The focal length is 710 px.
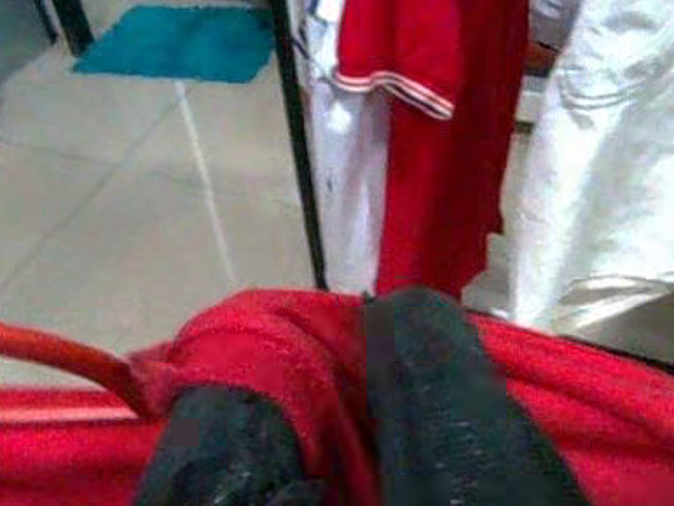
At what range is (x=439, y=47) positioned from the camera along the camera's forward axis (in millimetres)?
591

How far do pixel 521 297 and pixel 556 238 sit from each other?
0.214 feet

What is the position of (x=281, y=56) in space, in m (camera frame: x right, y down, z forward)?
(-0.062, -0.217, 0.784)

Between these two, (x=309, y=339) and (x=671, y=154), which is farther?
(x=671, y=154)

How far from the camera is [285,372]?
7.6 centimetres

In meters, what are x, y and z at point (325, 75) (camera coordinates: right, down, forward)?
(-0.013, -0.186, 0.747)

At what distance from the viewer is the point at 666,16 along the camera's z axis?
1.672ft

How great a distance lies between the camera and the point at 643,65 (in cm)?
52.3

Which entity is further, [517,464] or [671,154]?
[671,154]

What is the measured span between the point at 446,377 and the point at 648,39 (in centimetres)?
51.7

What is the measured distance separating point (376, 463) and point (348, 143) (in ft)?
2.06

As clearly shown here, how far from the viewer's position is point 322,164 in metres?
0.84

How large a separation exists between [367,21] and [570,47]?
158 millimetres

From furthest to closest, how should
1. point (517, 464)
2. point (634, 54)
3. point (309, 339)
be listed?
point (634, 54), point (309, 339), point (517, 464)

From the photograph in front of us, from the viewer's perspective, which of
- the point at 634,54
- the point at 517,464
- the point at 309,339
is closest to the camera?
the point at 517,464

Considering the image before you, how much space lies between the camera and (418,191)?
0.70 metres

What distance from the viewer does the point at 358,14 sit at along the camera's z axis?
0.58m

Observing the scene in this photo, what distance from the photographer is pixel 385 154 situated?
0.70m

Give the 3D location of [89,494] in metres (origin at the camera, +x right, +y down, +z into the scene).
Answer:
(-0.033, 0.033, 0.091)

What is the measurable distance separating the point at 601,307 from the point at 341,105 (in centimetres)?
31.5

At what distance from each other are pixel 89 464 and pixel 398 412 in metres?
0.04

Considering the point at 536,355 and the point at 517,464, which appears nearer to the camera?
the point at 517,464

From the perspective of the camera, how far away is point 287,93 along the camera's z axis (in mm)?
819
